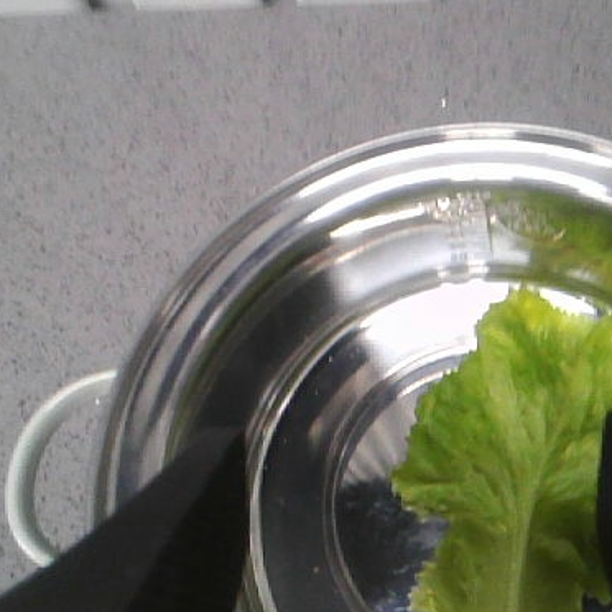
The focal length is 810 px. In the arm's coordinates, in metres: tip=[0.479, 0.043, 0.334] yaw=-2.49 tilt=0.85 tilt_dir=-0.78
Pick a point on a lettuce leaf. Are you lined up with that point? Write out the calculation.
Lettuce leaf: at (505, 441)
Going straight down, the gripper lands at: (490, 586)
Gap right in the image ≈ 0.007 m
Gap up in the image ≈ 0.052 m
Image right, in the arm's axes = (cos(yaw), sin(yaw)) = (cos(-2.49), sin(-2.49)) = (-0.795, -0.606)
Image up, in the arm's axes = (-sin(yaw), cos(yaw)) = (0.606, -0.795)
Move = gap right * image right + gap up * image up = 0.007 * (-0.795, -0.606) + 0.052 * (0.606, -0.795) = (0.026, -0.046) m
New position = tip + move = (0.479, 0.043) + (0.026, -0.046) = (0.505, -0.003) m
Distance to move = sqrt(0.026^2 + (-0.046)^2) = 0.053 m
Lined up (within 0.02 m)? 0.053 >= 0.02, so no
